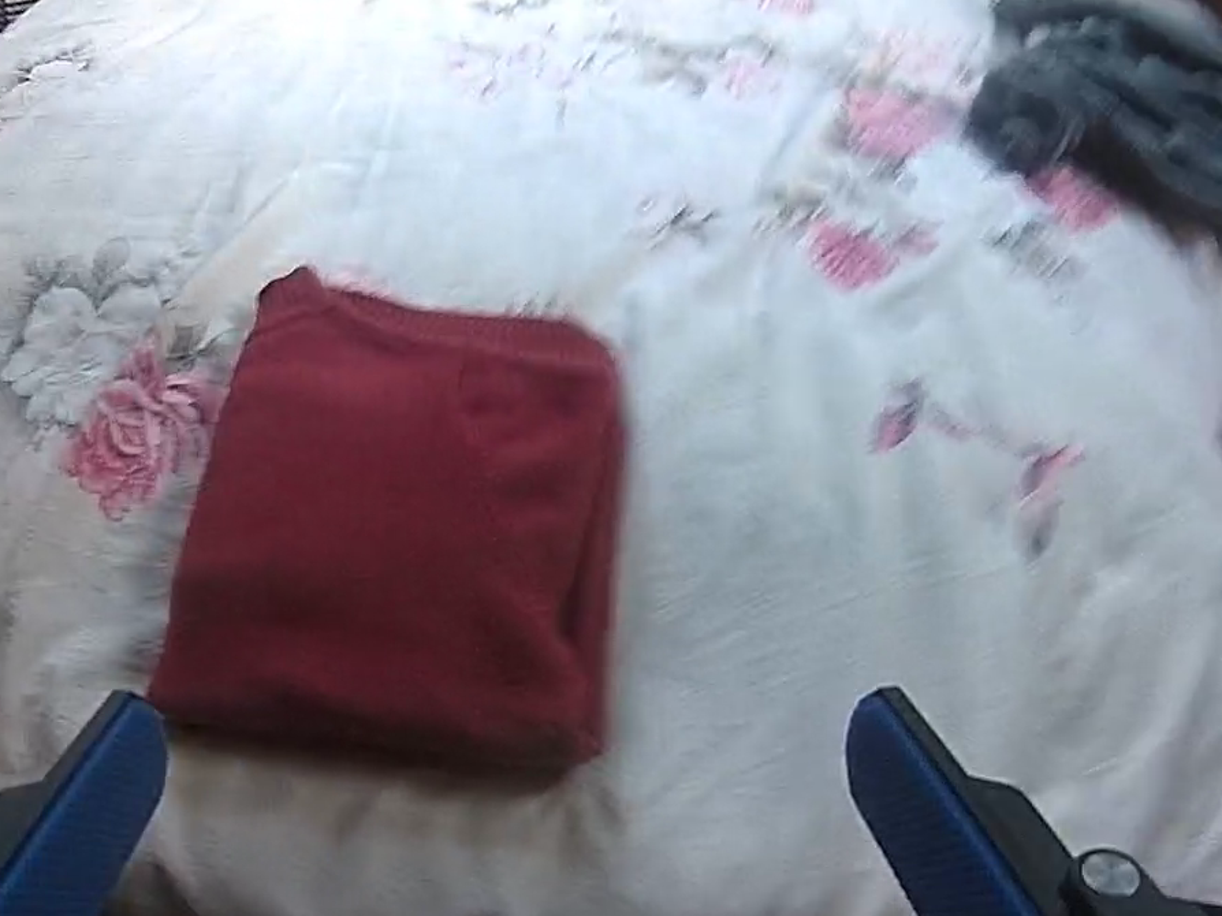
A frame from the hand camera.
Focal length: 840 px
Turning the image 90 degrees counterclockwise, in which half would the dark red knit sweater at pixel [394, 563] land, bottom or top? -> bottom
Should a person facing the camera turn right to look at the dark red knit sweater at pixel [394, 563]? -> yes
